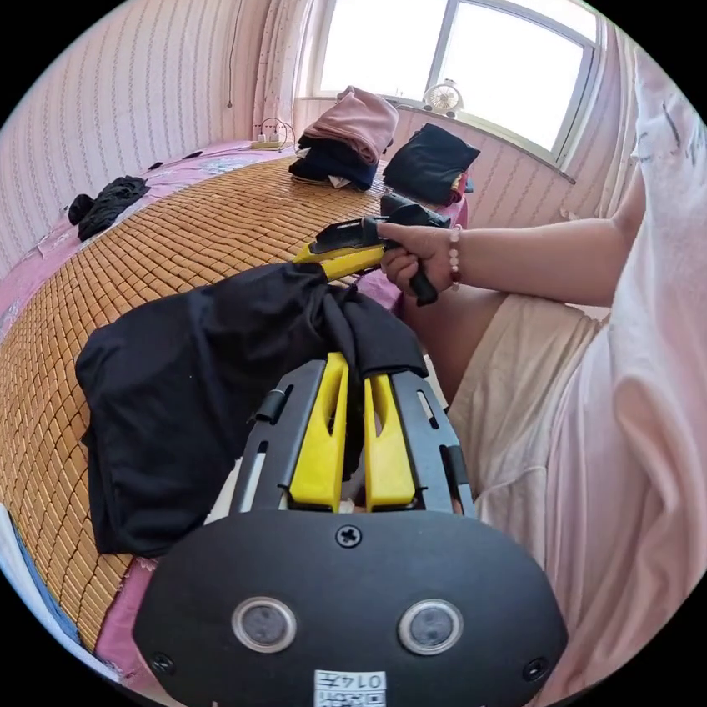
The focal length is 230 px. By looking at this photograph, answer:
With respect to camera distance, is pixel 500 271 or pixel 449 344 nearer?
pixel 500 271

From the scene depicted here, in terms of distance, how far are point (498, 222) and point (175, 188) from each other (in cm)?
165.6

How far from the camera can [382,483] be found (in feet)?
0.206

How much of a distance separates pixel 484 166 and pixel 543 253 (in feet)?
4.626

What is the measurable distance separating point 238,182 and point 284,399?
0.786 meters

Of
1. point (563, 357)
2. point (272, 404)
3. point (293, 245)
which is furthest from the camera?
point (293, 245)

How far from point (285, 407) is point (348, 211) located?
0.516 meters

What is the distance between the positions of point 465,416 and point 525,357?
0.249 feet

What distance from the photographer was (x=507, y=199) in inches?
40.78

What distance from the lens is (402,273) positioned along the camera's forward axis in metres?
0.244

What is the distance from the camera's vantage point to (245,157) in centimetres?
76.6

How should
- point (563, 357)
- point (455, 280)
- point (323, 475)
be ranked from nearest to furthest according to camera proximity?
1. point (323, 475)
2. point (563, 357)
3. point (455, 280)

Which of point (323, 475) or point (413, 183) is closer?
point (323, 475)

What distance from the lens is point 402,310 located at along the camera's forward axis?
37.7cm

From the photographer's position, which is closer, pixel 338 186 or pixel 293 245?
pixel 293 245

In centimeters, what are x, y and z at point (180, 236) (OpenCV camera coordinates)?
(-35.9, -24.0, 37.1)

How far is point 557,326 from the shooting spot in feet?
0.522

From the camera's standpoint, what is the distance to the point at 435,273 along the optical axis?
233 millimetres

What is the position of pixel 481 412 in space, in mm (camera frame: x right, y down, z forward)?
(111, 51, 183)

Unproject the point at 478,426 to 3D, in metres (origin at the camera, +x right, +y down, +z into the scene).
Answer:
(0.108, 0.063, 0.181)

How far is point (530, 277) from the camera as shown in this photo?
0.575ft

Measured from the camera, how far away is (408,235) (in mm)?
225

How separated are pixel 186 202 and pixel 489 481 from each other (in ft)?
2.701
